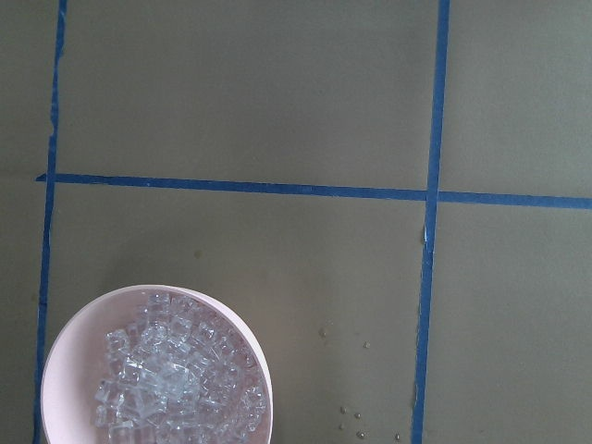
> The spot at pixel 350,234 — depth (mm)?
425 mm
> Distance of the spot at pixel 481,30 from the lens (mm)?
408 mm
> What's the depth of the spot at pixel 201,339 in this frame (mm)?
401 mm
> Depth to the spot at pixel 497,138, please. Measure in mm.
406 mm
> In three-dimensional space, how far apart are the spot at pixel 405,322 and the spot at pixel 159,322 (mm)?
237 mm
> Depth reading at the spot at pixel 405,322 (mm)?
418 mm
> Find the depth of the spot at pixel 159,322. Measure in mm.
406 mm
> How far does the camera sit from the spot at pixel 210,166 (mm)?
445 mm
